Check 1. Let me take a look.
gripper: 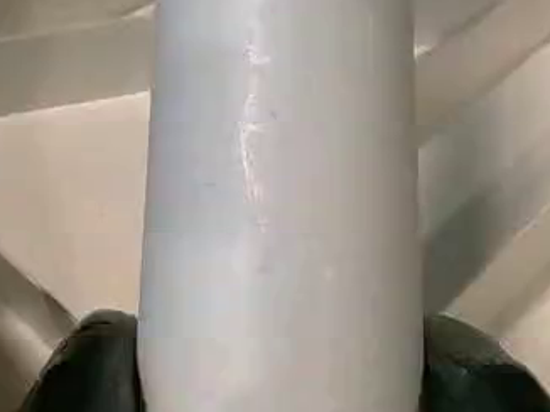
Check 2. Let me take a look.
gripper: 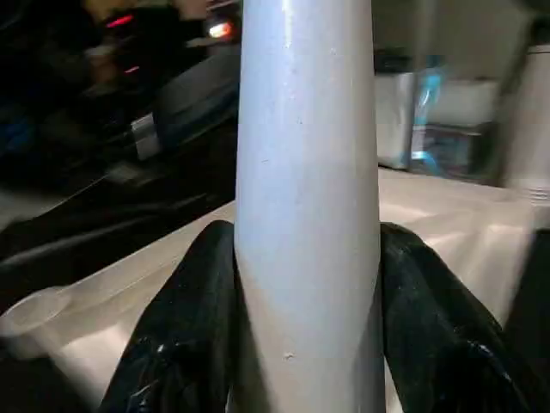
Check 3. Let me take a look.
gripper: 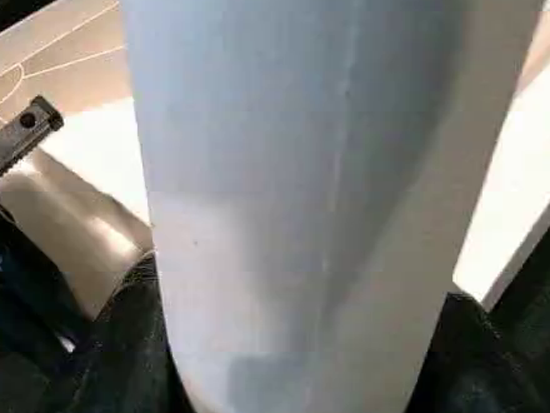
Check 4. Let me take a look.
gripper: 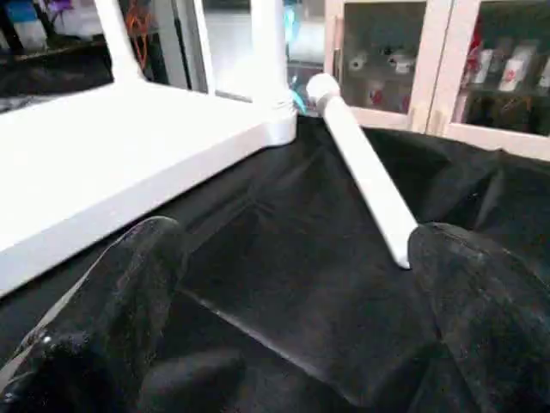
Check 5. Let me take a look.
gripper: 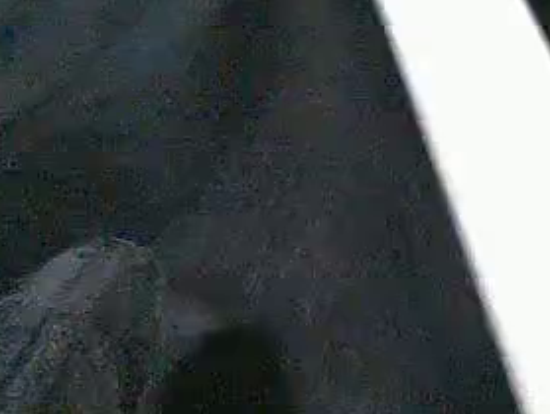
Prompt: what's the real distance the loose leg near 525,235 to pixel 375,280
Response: 0.030 meters.

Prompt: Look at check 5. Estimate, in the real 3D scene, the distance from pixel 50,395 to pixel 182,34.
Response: 0.137 meters.

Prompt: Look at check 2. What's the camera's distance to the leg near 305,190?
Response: 0.086 meters.

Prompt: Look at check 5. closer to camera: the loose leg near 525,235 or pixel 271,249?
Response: The loose leg near 525,235.

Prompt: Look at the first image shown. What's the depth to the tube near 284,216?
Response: 0.091 meters.

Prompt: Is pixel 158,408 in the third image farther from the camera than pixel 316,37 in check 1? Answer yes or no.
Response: No.

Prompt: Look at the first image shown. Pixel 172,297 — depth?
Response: 0.089 meters.

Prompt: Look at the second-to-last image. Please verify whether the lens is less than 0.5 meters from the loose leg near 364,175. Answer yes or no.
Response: Yes.

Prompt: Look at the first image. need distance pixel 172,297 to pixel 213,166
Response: 0.019 meters.

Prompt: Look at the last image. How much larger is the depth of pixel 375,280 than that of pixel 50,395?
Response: 0.065 meters.

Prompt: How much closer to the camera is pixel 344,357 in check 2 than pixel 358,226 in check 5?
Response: 0.067 meters.

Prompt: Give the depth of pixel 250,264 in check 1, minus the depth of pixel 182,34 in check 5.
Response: -0.108 meters.

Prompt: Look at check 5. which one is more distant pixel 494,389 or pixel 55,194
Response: Pixel 55,194.

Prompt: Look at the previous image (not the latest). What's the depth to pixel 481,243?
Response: 0.076 meters.

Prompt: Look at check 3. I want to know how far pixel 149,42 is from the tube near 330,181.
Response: 0.022 meters.

